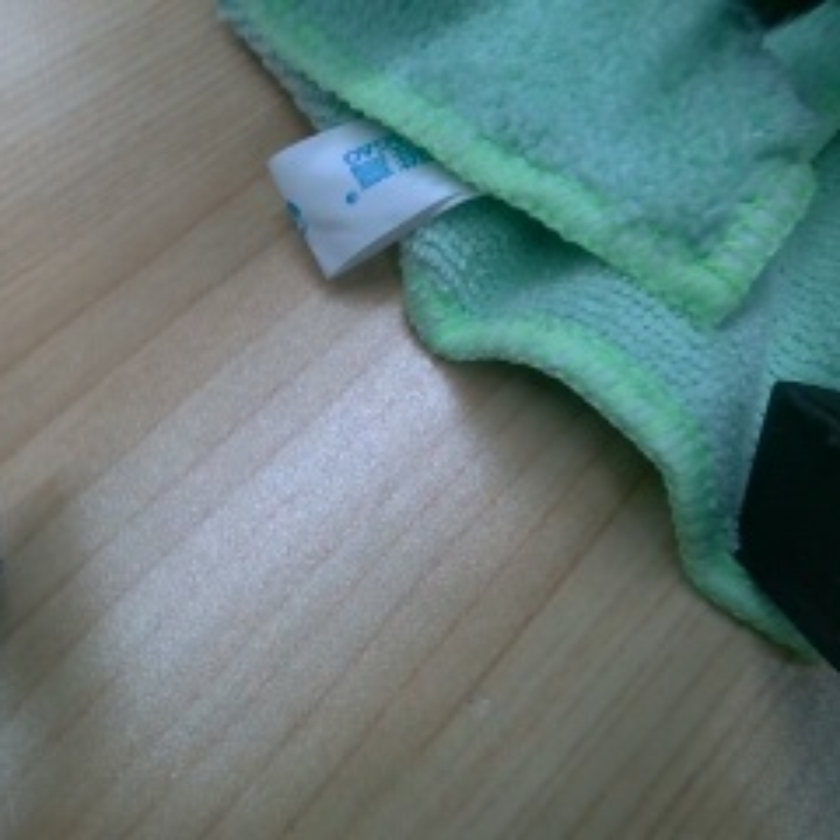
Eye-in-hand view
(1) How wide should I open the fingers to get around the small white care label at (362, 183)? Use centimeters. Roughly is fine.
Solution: It's about 2 centimeters across.
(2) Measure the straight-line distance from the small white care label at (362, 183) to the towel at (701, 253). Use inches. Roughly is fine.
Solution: ~2 inches
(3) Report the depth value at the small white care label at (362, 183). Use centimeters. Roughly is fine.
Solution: It's roughly 11 centimeters from the lens.
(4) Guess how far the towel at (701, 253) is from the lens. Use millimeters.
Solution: Estimated at 93 millimeters.
